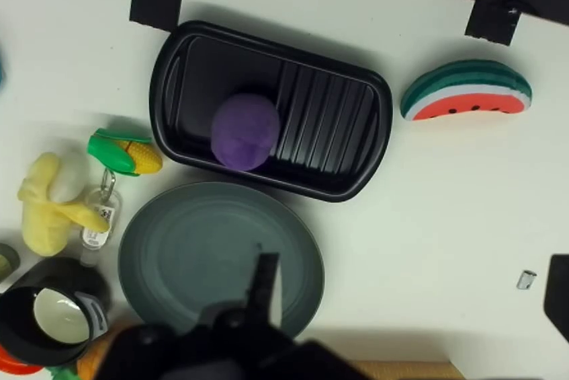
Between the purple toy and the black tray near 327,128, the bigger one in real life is the black tray.
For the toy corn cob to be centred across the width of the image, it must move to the right.
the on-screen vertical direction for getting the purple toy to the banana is down
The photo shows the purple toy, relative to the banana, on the right.
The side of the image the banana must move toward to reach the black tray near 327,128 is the right.
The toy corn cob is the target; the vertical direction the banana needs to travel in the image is up.
